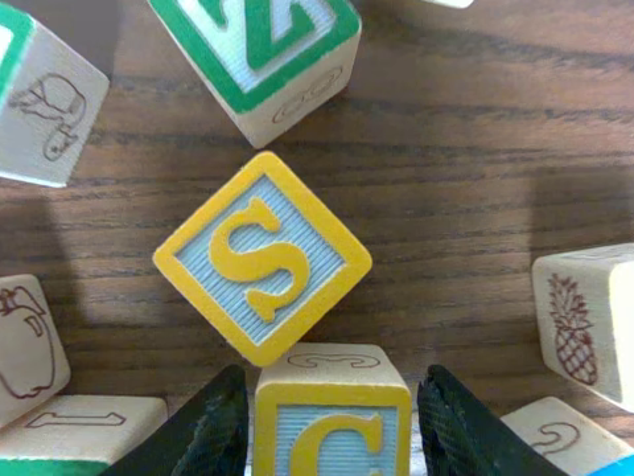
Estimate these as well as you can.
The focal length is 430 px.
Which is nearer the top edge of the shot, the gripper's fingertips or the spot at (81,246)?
The spot at (81,246).
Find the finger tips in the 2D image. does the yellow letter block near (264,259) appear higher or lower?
Higher.
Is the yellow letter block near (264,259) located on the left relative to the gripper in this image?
Yes.
